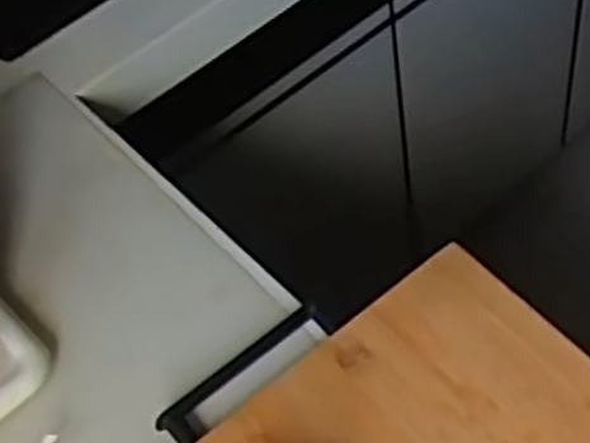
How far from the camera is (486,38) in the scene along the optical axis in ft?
4.214

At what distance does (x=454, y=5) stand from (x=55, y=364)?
0.740 m

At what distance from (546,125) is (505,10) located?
37.2 cm

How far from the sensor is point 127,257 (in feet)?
2.167

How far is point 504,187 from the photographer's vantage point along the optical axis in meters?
1.573

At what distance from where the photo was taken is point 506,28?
4.287 feet

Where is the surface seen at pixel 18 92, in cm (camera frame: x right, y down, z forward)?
(-21.0, -9.9, 75.8)

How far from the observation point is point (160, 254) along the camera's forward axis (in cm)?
65.5

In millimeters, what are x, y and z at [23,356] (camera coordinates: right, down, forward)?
(-164, 82, 592)

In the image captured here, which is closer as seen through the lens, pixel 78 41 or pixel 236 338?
pixel 236 338

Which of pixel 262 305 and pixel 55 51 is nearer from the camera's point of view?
pixel 262 305

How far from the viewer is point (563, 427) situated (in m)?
0.508

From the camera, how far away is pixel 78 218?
68.5cm

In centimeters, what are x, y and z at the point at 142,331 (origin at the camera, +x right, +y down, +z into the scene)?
(-9.8, 7.2, 62.2)

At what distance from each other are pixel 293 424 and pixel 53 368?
6.54 inches

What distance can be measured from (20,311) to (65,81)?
0.688 ft

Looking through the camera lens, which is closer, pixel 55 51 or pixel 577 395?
pixel 577 395

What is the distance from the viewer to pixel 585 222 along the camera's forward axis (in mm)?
1581

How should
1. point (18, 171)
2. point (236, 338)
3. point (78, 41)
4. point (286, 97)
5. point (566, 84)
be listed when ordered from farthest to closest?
point (566, 84) → point (286, 97) → point (78, 41) → point (18, 171) → point (236, 338)

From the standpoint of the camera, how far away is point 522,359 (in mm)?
538

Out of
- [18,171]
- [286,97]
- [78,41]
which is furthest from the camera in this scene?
[286,97]

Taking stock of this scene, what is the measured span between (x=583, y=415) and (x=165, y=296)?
282 mm

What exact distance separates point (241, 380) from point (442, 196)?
957mm
